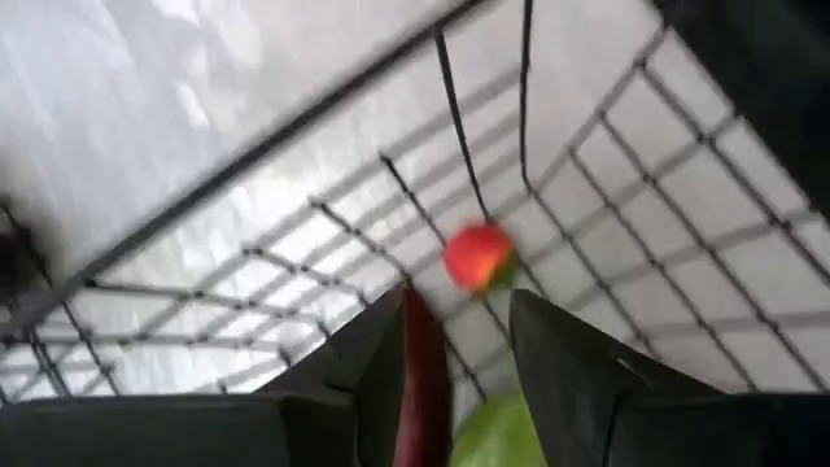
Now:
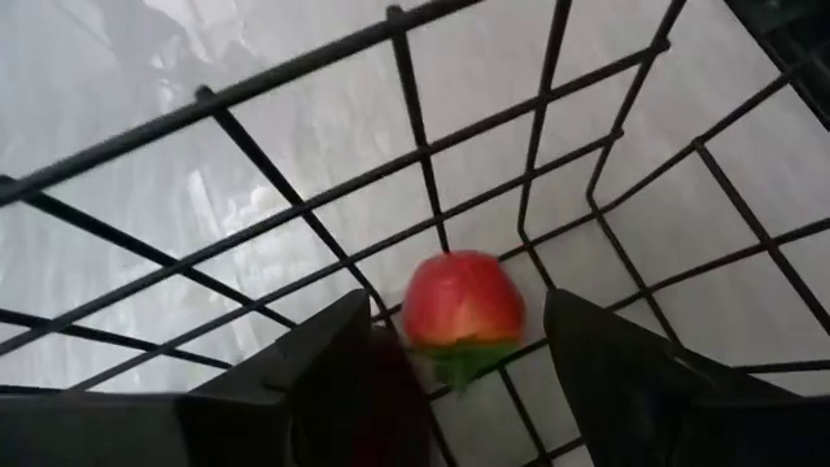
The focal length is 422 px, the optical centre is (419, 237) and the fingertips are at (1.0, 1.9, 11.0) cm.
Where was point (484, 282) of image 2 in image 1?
[488, 243]
